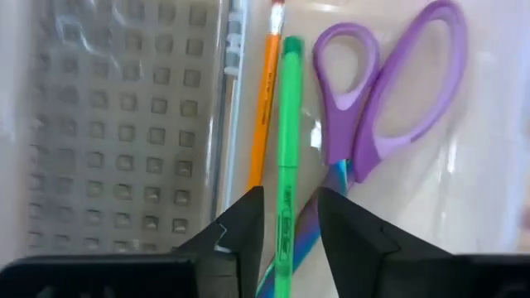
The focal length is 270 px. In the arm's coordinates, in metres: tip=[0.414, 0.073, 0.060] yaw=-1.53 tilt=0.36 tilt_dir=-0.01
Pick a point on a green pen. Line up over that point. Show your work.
Green pen: pixel (288, 149)
Where the gripper would land: (286, 190)
Offset right in the image ≈ 0.001 m
Offset up in the image ≈ 0.021 m
Image right, in the arm's axes = (cos(yaw), sin(yaw)) = (cos(-1.53), sin(-1.53)) = (0.041, -0.999)
Image up, in the arm's axes = (-sin(yaw), cos(yaw)) = (0.999, 0.041)
Move = offset right × image right + offset up × image up = 0.001 × (0.041, -0.999) + 0.021 × (0.999, 0.041) = (0.021, 0.000) m
Goal = tip + move = (0.414, 0.073) + (0.021, 0.000) = (0.435, 0.073) m
Distance to move = √(0.021² + 0.000²) = 0.021 m
Lined up before moving (within 0.02 m)? 0.021 ≥ 0.02, so no
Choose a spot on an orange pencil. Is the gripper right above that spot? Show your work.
Orange pencil: pixel (264, 108)
Where the gripper would land: (286, 190)
Offset right in the image ≈ -0.011 m
Offset up in the image ≈ 0.043 m
Image right, in the arm's axes = (cos(yaw), sin(yaw)) = (cos(-1.53), sin(-1.53)) = (0.041, -0.999)
Image up, in the arm's axes = (-sin(yaw), cos(yaw)) = (0.999, 0.041)
Move = offset right × image right + offset up × image up = -0.011 × (0.041, -0.999) + 0.043 × (0.999, 0.041) = (0.043, 0.013) m
Goal = tip + move = (0.414, 0.073) + (0.043, 0.013) = (0.457, 0.086) m
Distance to move = √(0.043² + 0.013²) = 0.045 m
Lined up (within 0.02 m)? 0.045 ≥ 0.02, so no
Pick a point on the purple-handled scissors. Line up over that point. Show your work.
Purple-handled scissors: pixel (381, 91)
Where the gripper would land: (286, 190)
Offset right in the image ≈ 0.053 m
Offset up in the image ≈ 0.053 m
Image right, in the arm's axes = (cos(yaw), sin(yaw)) = (cos(-1.53), sin(-1.53)) = (0.041, -0.999)
Image up, in the arm's axes = (-sin(yaw), cos(yaw)) = (0.999, 0.041)
Move = offset right × image right + offset up × image up = 0.053 × (0.041, -0.999) + 0.053 × (0.999, 0.041) = (0.055, -0.051) m
Goal = tip + move = (0.414, 0.073) + (0.055, -0.051) = (0.469, 0.022) m
Distance to move = √(0.055² + (-0.051)²) = 0.075 m
Lined up before moving (within 0.02 m)? 0.075 ≥ 0.02, so no
